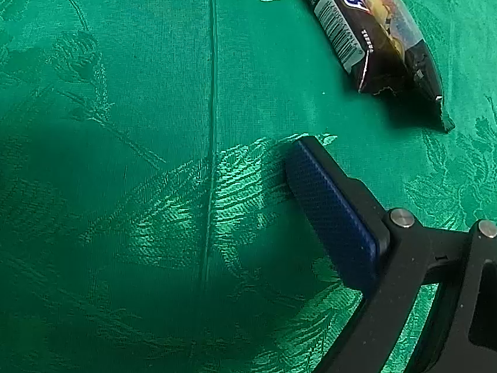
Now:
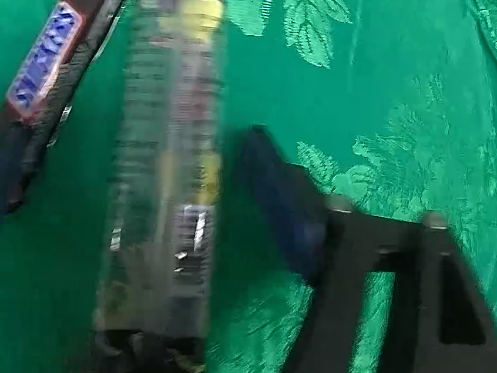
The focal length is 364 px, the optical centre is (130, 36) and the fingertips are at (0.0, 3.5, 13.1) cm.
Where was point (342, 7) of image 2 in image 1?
[439, 34]
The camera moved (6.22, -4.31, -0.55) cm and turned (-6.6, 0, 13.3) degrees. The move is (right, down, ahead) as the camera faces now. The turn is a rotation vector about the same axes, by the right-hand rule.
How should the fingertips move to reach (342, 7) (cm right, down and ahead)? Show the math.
Same point in image 1: (439, 34)
Lens distortion: too large to triangulate
Estimated depth ≈ 14.2 cm
Right of the camera ≈ 9.4 cm
Down from the camera ≈ -1.3 cm
From the fingertips = (right, down, depth) − fingertips = (9.4, -1.3, 14.2) − (0.0, 3.5, 13.1) = (9.4, -4.8, 1.1) cm
Would closing now pinch that exact spot? no
